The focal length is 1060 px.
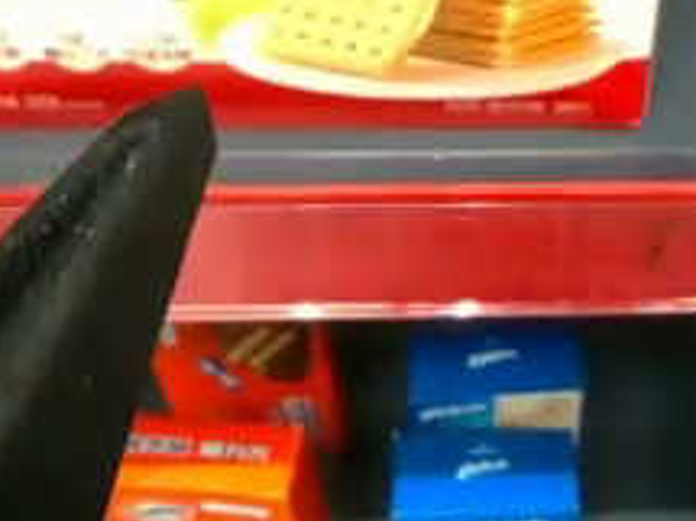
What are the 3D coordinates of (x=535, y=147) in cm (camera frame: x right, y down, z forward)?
(5.3, -3.2, 29.3)

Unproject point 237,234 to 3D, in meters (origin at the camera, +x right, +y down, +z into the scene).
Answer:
(-0.029, -0.008, 0.304)

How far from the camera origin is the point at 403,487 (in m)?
0.534

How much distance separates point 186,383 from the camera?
0.639 m

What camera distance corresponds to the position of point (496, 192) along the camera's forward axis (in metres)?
0.289

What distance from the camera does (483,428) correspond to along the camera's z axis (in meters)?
0.557

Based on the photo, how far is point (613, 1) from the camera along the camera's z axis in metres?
0.263

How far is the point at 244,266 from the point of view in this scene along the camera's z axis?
1.014 feet

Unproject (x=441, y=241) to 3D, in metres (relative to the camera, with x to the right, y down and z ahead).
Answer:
(0.027, -0.006, 0.298)

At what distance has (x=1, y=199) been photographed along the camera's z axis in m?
0.308

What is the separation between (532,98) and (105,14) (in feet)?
0.373

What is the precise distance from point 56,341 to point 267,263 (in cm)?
21.3

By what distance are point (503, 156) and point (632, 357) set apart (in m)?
0.454

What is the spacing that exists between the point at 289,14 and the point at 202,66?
0.031 metres

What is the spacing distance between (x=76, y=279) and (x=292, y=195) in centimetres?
19.7

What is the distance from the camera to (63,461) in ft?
0.320

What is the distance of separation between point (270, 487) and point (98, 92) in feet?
0.817

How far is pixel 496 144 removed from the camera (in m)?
0.295
